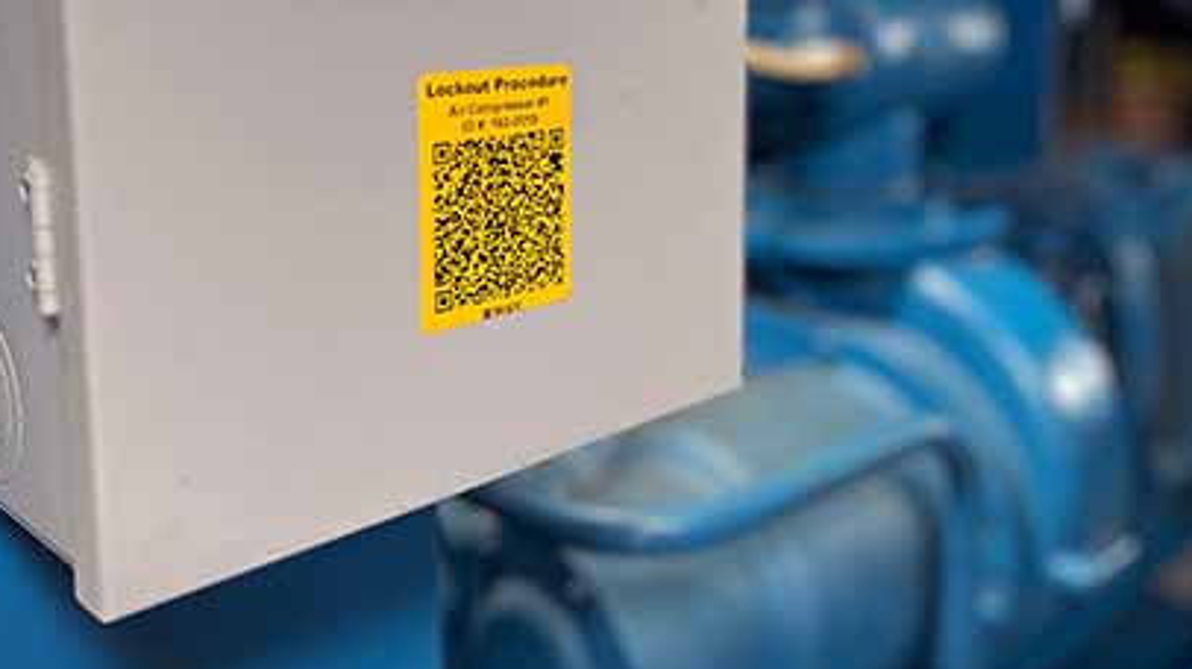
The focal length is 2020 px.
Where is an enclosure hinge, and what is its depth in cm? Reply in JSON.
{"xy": [42, 239], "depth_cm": 58.3}
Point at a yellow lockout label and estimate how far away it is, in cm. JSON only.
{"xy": [494, 192], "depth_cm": 66.7}
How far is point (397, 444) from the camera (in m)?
0.651
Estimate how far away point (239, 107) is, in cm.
60.0
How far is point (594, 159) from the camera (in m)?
0.695
